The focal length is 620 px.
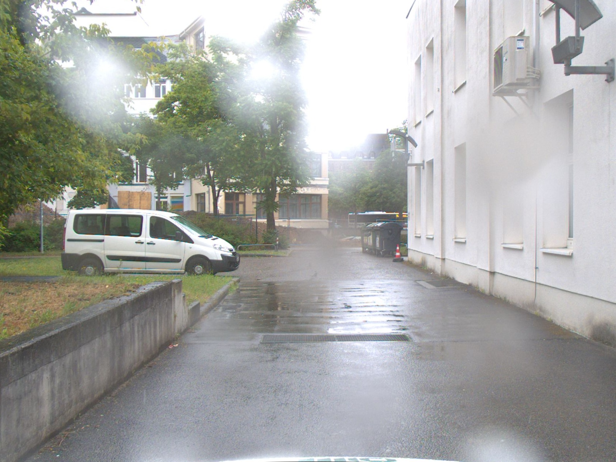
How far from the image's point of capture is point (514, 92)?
10.3 m

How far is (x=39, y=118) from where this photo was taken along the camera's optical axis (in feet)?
26.5

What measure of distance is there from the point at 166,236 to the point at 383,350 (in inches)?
419

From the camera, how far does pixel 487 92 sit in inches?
506

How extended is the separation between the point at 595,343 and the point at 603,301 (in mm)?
544

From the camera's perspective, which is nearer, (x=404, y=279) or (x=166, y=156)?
(x=404, y=279)

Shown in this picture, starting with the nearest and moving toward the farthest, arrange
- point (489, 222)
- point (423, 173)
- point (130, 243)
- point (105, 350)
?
point (105, 350), point (489, 222), point (130, 243), point (423, 173)

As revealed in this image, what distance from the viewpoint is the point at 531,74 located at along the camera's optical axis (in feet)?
35.0

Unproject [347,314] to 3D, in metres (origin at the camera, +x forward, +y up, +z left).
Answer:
(10.96, -1.41, -0.69)

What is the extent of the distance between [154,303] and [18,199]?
323cm

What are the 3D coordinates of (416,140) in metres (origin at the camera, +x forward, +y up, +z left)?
(21.59, 3.01, -3.78)

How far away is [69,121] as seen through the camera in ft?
26.6

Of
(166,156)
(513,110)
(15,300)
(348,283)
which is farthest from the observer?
(166,156)

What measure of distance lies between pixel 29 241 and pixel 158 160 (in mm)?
8398

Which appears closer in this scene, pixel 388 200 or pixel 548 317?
pixel 548 317

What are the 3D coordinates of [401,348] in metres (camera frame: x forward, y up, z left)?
(7.95, -1.43, -1.20)

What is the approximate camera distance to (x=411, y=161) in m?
22.5

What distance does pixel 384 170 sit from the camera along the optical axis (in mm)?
79577

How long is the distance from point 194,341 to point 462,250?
880 cm

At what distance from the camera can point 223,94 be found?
36.2 meters

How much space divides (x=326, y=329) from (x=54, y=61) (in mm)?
5376

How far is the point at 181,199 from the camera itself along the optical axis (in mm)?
66391

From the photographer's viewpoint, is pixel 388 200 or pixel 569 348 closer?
pixel 569 348
